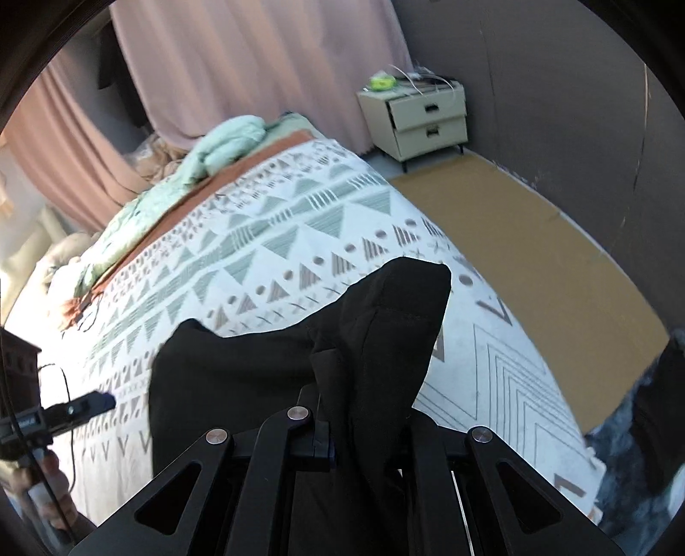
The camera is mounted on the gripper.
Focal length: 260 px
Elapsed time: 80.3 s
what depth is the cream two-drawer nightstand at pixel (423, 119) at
1.001m
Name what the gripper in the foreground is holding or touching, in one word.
Cloth
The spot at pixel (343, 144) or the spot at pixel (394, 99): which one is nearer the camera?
the spot at pixel (394, 99)
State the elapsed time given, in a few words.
80.3 s
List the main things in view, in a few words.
Bed, black cloth, nightstand, curtains, gripper
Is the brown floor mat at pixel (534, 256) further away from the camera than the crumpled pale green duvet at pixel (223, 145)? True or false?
false
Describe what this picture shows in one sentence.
A black gripper holds up a piece of dark fabric over a bed with a geometric-patterned sheet, in a bedroom with pink curtains and a small nightstand.
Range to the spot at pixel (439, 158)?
1.209m
